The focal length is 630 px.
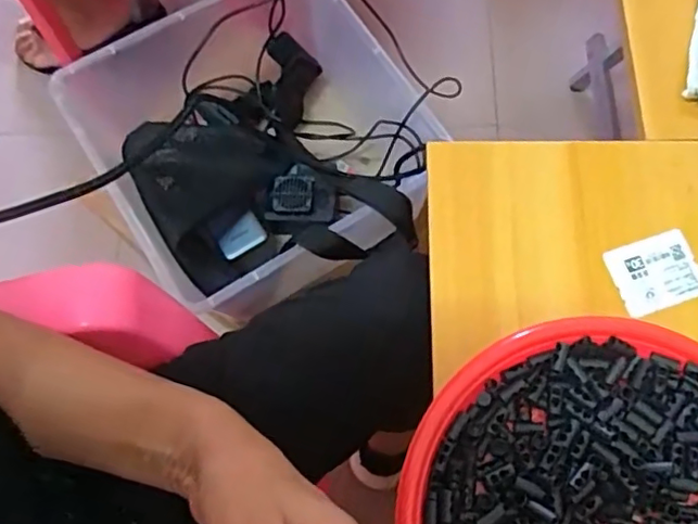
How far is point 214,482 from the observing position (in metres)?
0.288

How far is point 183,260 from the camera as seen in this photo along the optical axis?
0.647 metres

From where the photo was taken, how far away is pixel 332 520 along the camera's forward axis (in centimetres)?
27.6

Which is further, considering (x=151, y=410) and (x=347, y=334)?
(x=347, y=334)

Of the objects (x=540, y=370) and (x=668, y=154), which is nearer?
(x=540, y=370)

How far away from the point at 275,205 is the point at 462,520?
0.425 metres

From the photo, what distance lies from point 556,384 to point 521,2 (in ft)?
3.209

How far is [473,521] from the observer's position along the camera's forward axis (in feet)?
1.147

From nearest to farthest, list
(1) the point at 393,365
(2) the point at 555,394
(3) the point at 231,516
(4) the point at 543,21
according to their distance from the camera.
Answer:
(3) the point at 231,516
(2) the point at 555,394
(1) the point at 393,365
(4) the point at 543,21

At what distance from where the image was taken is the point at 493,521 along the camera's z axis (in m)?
0.349

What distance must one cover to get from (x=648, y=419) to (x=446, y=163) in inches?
8.53

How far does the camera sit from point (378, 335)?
477 millimetres

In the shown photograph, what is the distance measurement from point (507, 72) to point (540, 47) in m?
0.076

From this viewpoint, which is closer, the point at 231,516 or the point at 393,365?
the point at 231,516

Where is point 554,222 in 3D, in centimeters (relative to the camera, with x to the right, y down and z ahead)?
(14.4, -2.7, 43.2)

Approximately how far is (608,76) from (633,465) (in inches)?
30.85

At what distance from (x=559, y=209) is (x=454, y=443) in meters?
0.182

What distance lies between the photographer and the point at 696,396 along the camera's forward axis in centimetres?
35.9

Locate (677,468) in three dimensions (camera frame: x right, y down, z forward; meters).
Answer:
(0.194, 0.122, 0.346)

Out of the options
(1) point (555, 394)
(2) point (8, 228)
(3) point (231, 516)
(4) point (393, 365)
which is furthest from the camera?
(2) point (8, 228)

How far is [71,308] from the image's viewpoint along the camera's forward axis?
0.433 metres

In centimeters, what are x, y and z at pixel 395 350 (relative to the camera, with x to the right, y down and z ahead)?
(3.6, 6.8, 47.4)

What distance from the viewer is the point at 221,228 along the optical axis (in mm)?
700
